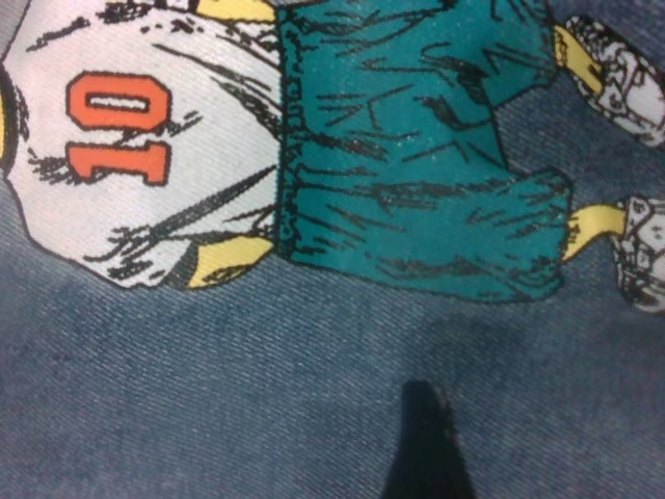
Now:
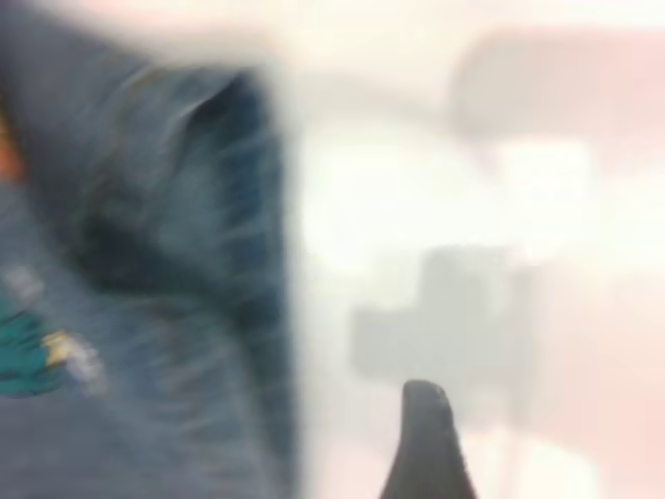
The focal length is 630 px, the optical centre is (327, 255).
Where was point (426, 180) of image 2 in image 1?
out of view
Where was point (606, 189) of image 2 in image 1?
out of view
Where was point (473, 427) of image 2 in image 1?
out of view
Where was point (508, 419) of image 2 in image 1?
out of view
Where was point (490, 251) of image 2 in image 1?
out of view
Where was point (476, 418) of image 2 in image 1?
out of view
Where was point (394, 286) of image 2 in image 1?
out of view
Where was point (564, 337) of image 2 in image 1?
out of view
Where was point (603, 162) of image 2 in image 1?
out of view
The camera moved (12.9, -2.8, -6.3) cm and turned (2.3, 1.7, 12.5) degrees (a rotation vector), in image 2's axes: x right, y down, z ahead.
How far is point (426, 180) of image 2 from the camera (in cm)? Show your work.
In image 1: out of view, so can't triangulate
Depth by eye: about 22.6 cm
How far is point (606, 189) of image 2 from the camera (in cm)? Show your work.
In image 1: out of view, so can't triangulate
Depth by eye: about 22.0 cm
